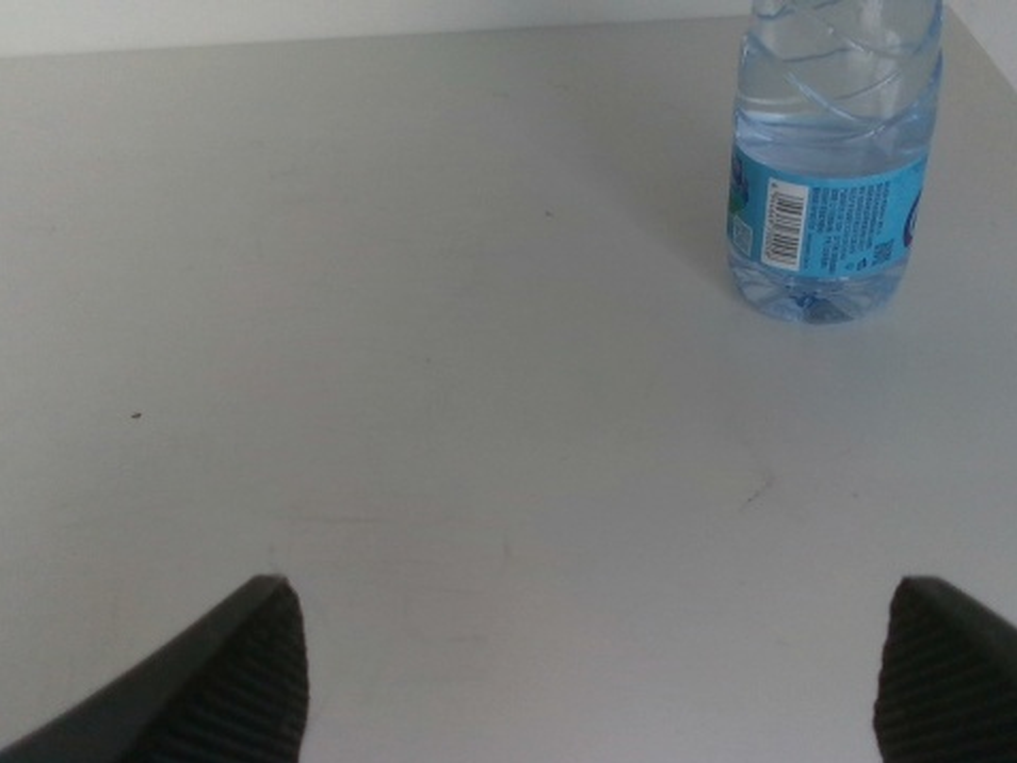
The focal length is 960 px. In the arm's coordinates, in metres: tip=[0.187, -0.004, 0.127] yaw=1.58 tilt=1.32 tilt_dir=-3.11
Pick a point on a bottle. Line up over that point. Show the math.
Bottle: at (838, 73)
Spot straight below the gripper: below the picture
Offset right in the picture ≈ 0.084 m
Offset up in the picture ≈ 0.220 m
Picture right, in the arm's axes = (cos(yaw), sin(yaw)) = (cos(1.58), sin(1.58)) = (-0.009, 1.000)
Picture up, in the arm's axes = (-sin(yaw), cos(yaw)) = (-1.000, -0.009)
Move = offset right × picture right + offset up × picture up = 0.084 × (-0.009, 1.000) + 0.220 × (-1.000, -0.009) = (-0.221, 0.082) m
Target = tip + move = (0.187, -0.004) + (-0.221, 0.082) = (-0.034, 0.078) m
Distance to move = √((-0.221)² + 0.082²) = 0.236 m
Already lined up (within 0.02 m)? 0.236 ≥ 0.02, so no
